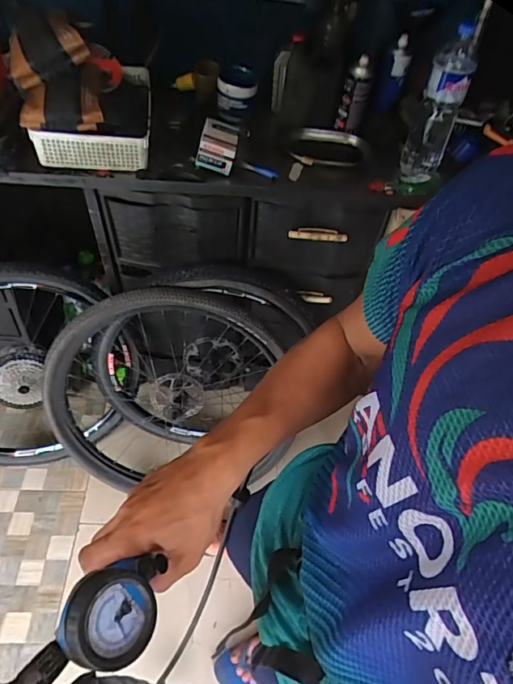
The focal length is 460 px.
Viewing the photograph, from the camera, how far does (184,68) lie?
118.7 cm

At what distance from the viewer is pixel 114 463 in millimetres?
1373

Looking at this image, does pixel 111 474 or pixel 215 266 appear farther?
pixel 111 474

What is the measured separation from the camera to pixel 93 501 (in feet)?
4.556

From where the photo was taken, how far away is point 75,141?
95.1 cm

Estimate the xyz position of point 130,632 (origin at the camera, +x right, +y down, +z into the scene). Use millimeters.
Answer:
(-92, 213, 336)

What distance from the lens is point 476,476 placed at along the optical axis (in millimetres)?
233

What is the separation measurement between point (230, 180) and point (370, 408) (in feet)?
2.666

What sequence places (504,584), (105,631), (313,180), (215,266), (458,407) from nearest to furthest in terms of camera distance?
(504,584) → (458,407) → (105,631) → (313,180) → (215,266)

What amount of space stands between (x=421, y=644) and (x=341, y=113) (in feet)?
3.754

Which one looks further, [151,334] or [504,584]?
[151,334]

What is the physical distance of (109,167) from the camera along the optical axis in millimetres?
1026

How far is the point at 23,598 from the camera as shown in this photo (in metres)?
1.235

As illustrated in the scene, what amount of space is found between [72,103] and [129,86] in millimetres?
241

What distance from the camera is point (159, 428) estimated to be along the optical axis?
4.708ft

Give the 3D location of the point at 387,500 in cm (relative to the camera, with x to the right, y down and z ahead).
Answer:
(8.6, 10.3, 30.0)

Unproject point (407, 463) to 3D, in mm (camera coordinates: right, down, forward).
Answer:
(91, 73, 277)

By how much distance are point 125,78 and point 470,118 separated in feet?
2.812

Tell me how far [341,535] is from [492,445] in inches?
7.18

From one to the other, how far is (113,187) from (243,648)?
1172mm

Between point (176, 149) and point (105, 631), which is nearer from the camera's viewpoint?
point (105, 631)

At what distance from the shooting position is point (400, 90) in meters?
1.152

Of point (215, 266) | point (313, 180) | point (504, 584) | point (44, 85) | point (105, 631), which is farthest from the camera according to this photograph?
point (215, 266)
